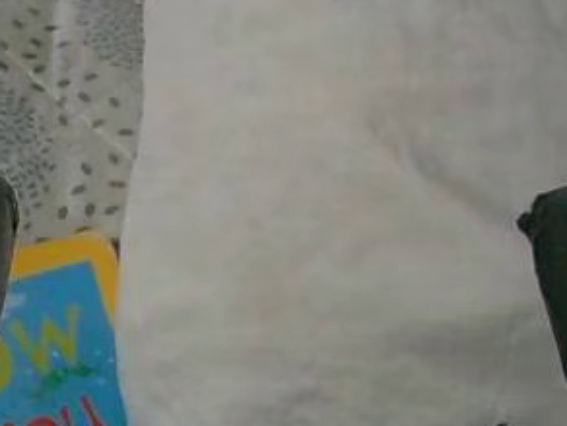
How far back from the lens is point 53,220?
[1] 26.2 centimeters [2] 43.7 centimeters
2

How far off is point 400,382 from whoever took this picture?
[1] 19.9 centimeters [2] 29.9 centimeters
2

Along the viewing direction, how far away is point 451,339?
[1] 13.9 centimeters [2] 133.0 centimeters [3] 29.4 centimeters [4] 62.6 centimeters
3

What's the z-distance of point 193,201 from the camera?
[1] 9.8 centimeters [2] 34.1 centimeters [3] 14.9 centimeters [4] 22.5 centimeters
2

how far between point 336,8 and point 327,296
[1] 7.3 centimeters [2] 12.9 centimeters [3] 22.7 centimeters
2

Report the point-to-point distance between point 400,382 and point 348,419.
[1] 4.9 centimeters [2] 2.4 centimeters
2

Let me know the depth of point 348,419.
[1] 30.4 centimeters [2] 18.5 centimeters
1

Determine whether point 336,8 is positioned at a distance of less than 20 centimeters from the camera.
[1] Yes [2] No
2

